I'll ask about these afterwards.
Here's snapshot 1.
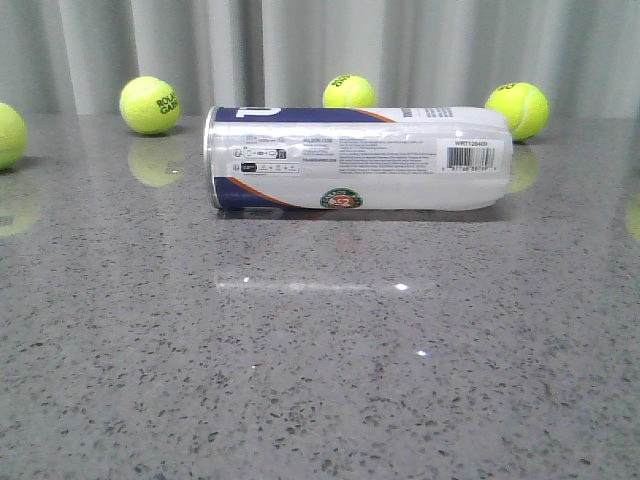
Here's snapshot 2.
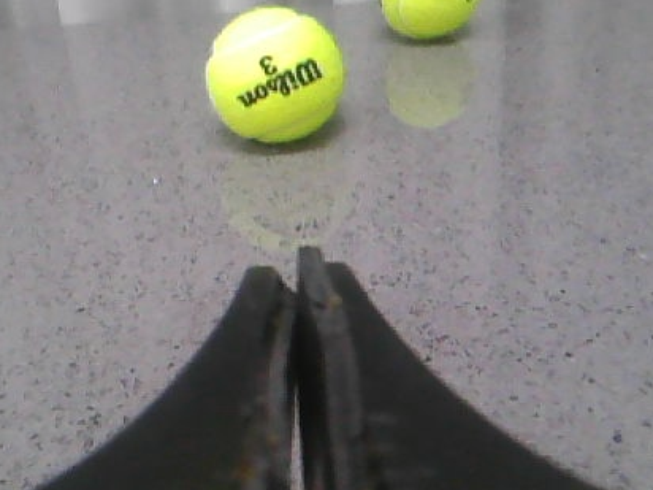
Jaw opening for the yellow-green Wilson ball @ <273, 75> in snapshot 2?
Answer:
About 2.6 inches, judging by the image.
